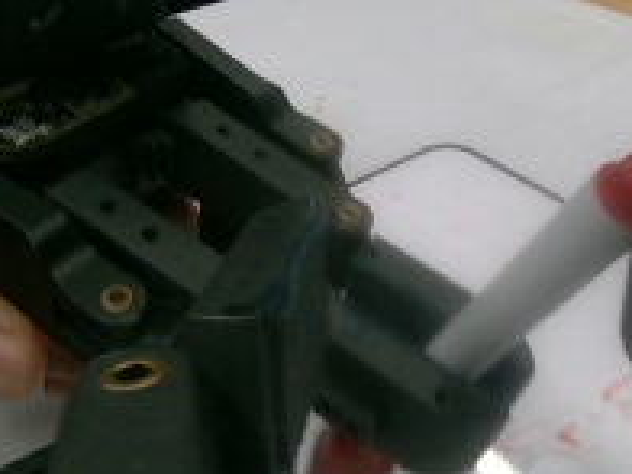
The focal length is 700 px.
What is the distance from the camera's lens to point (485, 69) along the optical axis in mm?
426

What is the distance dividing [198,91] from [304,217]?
82mm

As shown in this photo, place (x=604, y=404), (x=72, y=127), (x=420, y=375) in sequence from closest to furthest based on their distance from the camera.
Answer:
(x=420, y=375), (x=72, y=127), (x=604, y=404)

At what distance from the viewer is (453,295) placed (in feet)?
0.44

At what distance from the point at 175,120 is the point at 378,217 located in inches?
6.63

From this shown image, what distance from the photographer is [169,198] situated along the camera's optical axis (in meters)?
0.17

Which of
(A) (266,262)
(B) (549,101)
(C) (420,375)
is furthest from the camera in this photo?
(B) (549,101)

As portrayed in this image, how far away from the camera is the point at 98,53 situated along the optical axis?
0.15 metres

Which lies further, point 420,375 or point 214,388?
point 420,375

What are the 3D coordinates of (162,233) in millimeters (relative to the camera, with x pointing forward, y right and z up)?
(133, -27, 1)

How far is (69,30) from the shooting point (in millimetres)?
138

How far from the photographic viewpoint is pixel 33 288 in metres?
0.13

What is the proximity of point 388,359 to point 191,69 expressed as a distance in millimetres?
84

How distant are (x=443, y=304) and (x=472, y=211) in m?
0.18

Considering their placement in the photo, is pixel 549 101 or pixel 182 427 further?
pixel 549 101

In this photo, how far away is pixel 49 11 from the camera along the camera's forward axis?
0.13 metres

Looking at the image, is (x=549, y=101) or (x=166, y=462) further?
(x=549, y=101)

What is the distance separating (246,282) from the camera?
79mm

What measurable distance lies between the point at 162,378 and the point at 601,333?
0.21 metres

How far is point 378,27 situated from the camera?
0.49 meters

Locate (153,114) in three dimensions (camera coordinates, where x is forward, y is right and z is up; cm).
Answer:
(15.6, -3.4, 2.6)

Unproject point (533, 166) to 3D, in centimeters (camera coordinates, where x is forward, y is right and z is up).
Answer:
(33.6, 10.8, 3.5)

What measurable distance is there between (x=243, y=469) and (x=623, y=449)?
0.17 metres
